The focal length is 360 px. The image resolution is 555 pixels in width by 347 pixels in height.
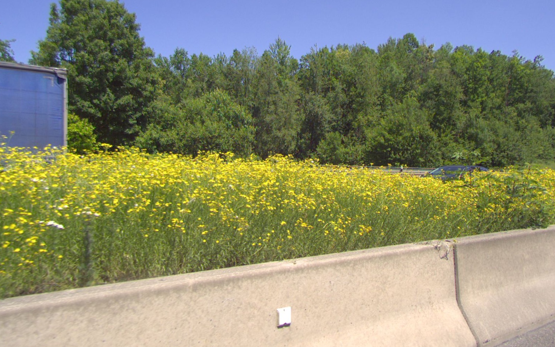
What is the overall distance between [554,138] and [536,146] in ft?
23.3

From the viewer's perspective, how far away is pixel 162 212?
2570mm

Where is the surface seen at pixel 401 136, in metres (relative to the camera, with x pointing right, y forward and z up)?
(15.10, 45.17, 4.30)

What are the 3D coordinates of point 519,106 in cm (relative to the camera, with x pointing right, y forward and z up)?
(4282, 6630, 1146)

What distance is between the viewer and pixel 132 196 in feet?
8.08

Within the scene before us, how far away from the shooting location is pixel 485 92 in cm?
6566

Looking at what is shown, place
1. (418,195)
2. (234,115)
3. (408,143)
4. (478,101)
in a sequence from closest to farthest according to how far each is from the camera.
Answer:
(418,195), (234,115), (408,143), (478,101)

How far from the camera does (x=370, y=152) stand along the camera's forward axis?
48103mm

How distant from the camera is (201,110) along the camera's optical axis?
25092 millimetres

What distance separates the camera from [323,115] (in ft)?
163

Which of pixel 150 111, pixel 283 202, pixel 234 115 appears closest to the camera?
pixel 283 202

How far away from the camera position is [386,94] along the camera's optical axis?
5825cm

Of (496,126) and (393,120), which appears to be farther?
(496,126)

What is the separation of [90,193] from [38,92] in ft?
33.9

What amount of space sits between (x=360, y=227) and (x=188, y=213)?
170 cm

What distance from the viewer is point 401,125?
45.1m

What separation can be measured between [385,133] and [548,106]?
51.8 m

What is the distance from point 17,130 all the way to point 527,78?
262 feet

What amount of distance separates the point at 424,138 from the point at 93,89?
3867 centimetres

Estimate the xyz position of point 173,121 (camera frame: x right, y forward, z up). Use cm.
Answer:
(-734, 2495, 350)

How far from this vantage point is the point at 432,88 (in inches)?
2581

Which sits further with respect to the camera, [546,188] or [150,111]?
[150,111]

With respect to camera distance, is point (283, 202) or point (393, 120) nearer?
point (283, 202)
